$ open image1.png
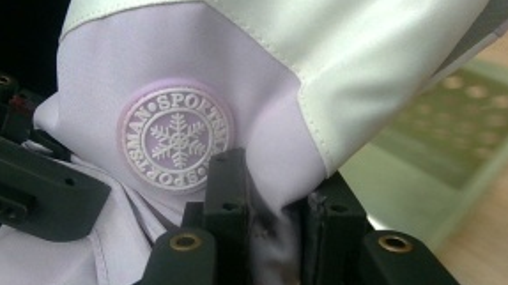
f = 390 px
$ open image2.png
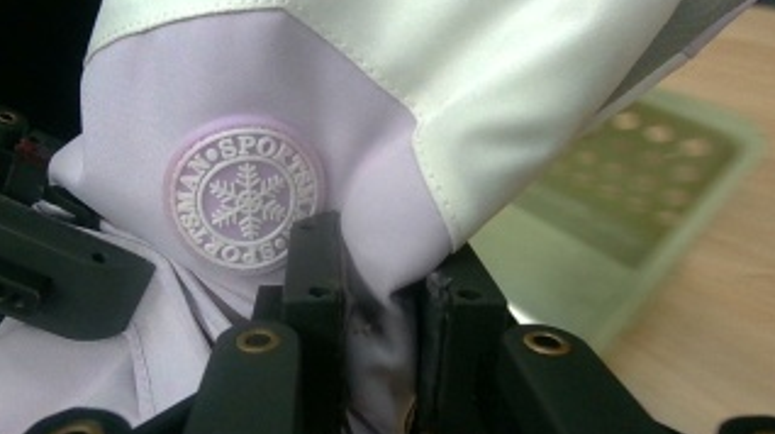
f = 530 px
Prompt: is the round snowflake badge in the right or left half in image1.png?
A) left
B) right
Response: A

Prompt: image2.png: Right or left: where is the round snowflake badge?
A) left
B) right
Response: A

